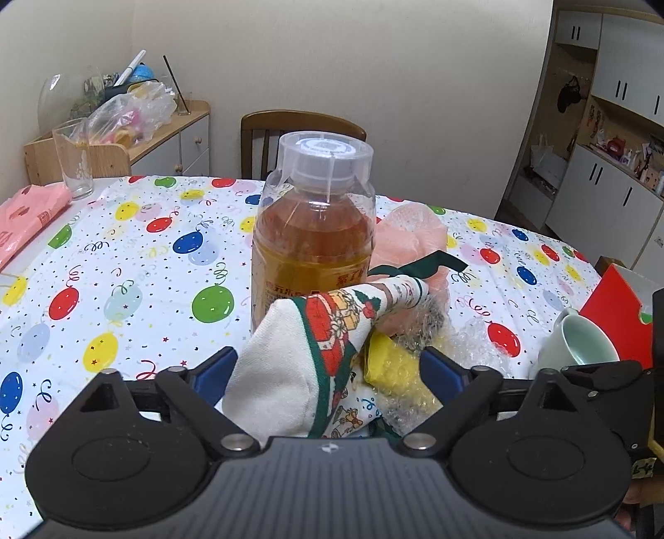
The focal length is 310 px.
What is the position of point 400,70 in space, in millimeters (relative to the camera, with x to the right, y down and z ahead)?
(260, -751, 930)

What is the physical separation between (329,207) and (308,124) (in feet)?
3.34

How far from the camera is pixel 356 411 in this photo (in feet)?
0.62

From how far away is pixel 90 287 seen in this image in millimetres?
281

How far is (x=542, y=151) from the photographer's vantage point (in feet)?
7.65

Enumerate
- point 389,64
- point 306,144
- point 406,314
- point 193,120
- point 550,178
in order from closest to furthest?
point 306,144 → point 406,314 → point 193,120 → point 389,64 → point 550,178

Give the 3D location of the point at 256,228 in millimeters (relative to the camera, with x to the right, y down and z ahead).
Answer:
(-36, -24, 153)

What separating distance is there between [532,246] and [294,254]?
55.3 centimetres

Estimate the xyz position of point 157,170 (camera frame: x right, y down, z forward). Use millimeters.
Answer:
(-424, -263, 653)

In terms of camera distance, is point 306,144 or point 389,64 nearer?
point 306,144

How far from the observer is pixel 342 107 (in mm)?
1021

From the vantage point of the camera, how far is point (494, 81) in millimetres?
931

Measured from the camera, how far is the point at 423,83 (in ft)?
3.15

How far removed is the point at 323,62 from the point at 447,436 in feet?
3.81

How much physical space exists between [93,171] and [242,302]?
51.8 cm

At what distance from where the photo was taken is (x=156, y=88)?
0.63 m

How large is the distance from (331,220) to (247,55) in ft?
3.57

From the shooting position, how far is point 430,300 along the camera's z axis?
0.853ft

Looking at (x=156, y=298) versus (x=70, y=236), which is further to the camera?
(x=70, y=236)

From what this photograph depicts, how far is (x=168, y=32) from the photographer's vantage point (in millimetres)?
754

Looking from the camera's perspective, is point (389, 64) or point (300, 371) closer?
point (300, 371)

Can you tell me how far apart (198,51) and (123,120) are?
536 mm

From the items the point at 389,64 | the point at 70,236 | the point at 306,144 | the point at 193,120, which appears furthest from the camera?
the point at 389,64
